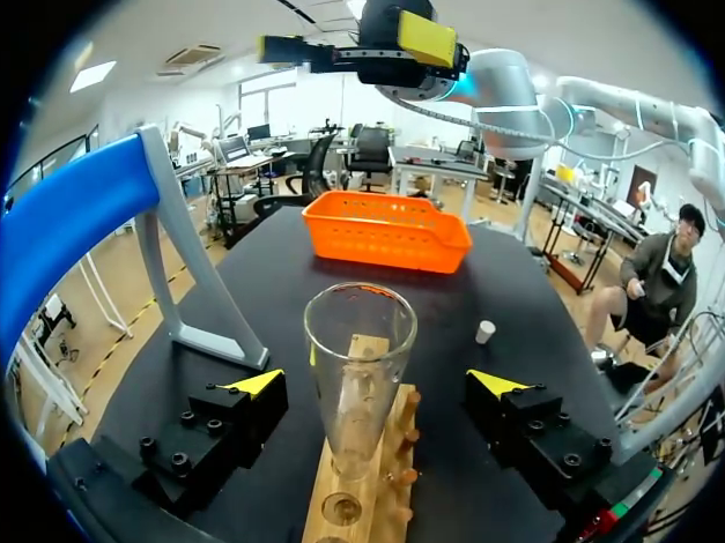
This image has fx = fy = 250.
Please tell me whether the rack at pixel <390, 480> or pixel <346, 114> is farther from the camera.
pixel <346, 114>
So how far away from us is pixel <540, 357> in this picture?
262 mm
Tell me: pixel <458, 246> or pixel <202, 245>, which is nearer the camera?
pixel <202, 245>
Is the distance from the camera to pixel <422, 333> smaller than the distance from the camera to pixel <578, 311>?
yes
